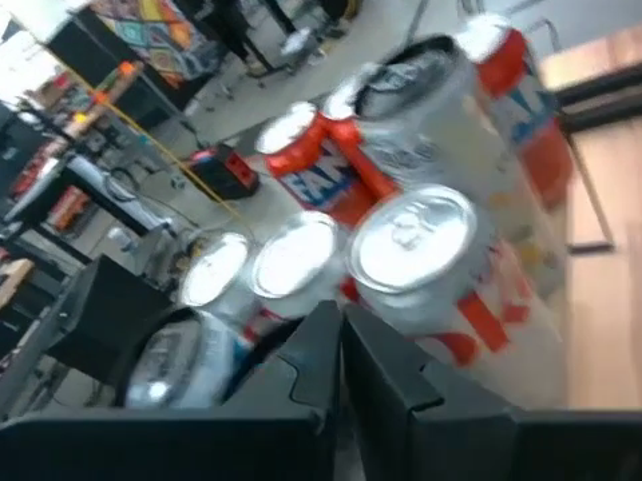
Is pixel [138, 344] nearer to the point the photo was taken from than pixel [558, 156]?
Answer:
yes
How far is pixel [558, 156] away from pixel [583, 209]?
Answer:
around 217 millimeters
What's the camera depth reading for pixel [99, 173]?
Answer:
around 3041 millimeters
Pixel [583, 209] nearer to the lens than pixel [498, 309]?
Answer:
no
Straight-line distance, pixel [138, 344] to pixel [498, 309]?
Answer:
around 153 millimeters
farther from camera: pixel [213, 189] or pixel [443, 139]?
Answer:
pixel [213, 189]
